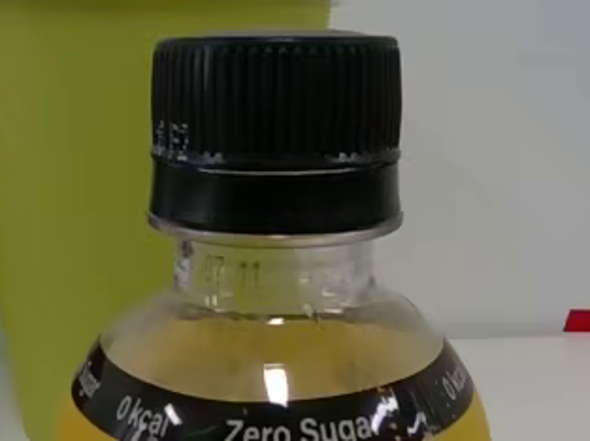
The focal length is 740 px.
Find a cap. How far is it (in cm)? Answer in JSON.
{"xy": [323, 132], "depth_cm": 7.9}
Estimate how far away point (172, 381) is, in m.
0.086
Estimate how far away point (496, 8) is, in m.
0.470
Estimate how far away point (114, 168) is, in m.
0.314
